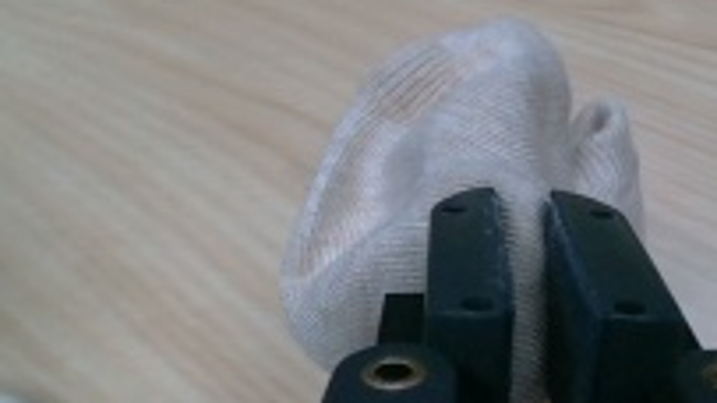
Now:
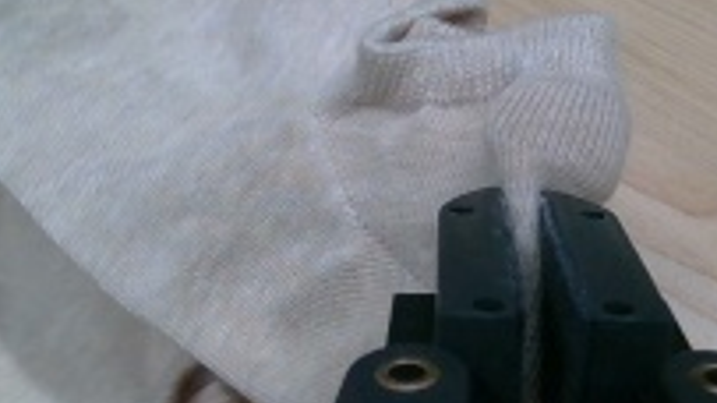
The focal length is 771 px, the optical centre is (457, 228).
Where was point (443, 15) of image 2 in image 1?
hidden
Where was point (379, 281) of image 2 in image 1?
out of view
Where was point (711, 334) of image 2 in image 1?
out of view
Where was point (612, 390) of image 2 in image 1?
on the gripper
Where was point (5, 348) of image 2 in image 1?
out of view
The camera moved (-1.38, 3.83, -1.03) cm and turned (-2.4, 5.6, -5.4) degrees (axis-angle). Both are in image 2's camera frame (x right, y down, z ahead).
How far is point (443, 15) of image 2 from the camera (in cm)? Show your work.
Same point in image 1: hidden, so can't triangulate
Estimated depth ≈ 12.9 cm
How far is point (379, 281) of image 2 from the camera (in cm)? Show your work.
Same point in image 1: out of view, so can't triangulate
Estimated depth ≈ 10.2 cm
